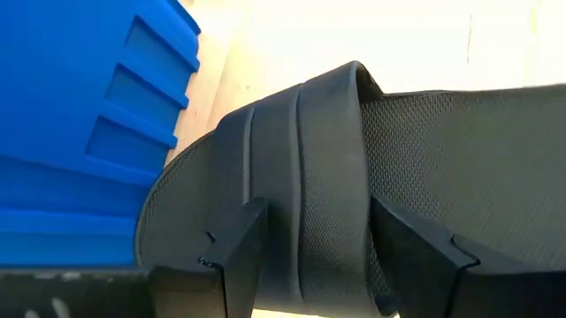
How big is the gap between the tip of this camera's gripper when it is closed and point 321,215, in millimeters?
9

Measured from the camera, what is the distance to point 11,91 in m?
0.10

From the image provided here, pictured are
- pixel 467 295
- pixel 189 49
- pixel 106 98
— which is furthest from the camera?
pixel 189 49

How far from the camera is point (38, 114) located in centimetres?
11.2

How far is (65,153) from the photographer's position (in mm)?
124

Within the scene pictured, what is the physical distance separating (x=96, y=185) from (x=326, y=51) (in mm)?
156

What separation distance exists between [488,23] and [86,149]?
0.23 m

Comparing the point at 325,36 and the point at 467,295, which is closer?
the point at 467,295

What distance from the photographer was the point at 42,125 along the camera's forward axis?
11.4cm

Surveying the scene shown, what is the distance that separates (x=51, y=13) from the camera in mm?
113

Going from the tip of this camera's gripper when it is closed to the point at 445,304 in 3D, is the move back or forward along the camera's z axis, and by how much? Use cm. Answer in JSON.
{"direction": "back", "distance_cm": 5.3}

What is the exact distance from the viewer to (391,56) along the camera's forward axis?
176 mm

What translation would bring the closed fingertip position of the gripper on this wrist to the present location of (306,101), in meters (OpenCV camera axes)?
(-0.002, -0.043, 0.002)

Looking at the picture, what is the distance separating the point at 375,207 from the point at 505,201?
0.210 feet

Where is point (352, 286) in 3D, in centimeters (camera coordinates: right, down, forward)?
(2.2, 4.1, 9.5)

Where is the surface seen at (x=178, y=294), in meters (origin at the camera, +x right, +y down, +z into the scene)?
(-0.014, 0.018, 0.038)

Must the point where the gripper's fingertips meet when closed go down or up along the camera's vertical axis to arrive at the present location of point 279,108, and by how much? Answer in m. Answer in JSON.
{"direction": "up", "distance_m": 0.041}

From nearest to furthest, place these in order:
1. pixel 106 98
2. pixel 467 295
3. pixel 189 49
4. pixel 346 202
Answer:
pixel 467 295
pixel 346 202
pixel 106 98
pixel 189 49

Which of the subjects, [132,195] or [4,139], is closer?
[4,139]

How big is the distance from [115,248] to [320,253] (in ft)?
0.41

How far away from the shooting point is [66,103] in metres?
0.12

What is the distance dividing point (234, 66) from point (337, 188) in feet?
0.47

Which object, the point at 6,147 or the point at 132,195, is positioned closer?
the point at 6,147

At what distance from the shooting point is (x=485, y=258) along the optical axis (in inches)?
2.46

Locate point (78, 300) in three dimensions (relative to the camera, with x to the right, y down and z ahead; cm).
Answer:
(-2.6, 1.7, 3.5)

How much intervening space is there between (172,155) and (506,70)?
20.8 cm

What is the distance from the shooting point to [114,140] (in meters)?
0.15
